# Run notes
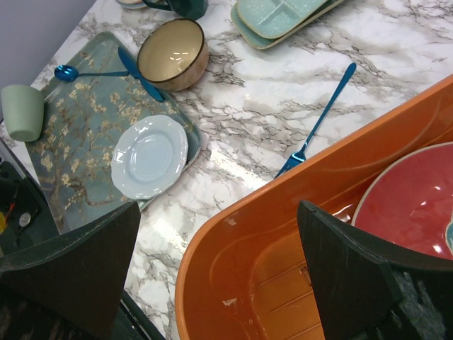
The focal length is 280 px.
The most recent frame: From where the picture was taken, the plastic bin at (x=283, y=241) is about 34.1 centimeters away.
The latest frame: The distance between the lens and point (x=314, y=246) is 11.9 centimeters.
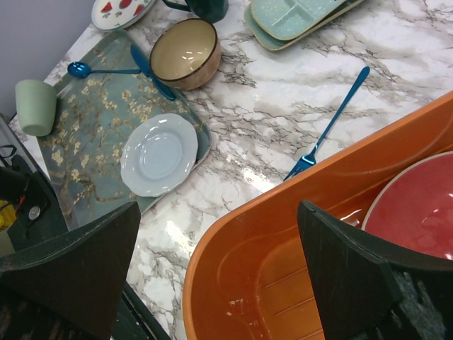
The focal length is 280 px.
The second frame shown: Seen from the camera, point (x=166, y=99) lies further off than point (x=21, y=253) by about 44.3 centimeters.
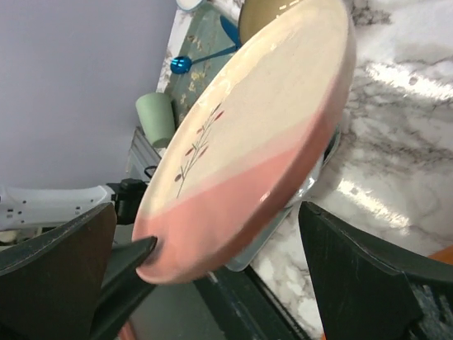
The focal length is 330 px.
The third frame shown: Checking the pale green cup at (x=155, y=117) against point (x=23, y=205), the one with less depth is point (x=23, y=205).
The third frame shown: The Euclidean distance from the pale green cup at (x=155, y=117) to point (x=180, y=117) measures 5.4 centimeters.
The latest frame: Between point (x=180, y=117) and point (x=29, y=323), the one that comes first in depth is point (x=29, y=323).
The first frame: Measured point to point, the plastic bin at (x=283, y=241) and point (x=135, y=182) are 25.9 centimeters apart.
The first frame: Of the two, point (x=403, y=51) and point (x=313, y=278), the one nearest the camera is point (x=313, y=278).
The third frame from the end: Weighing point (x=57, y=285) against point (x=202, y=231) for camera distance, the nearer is point (x=57, y=285).
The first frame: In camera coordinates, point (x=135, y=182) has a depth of 45.7 centimeters.
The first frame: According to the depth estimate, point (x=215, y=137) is 45.5 centimeters from the camera.
